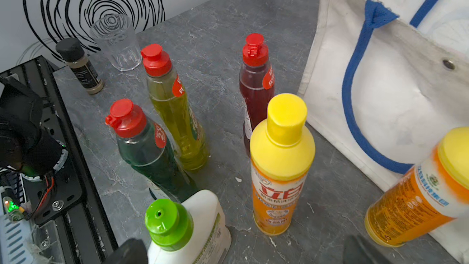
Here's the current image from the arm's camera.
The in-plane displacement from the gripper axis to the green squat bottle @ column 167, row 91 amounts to 0.095m left and 0.021m down.
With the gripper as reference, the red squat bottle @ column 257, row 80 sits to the right.
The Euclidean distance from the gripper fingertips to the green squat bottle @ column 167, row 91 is 0.226m.
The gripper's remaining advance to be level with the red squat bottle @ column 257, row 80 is 0.209m.
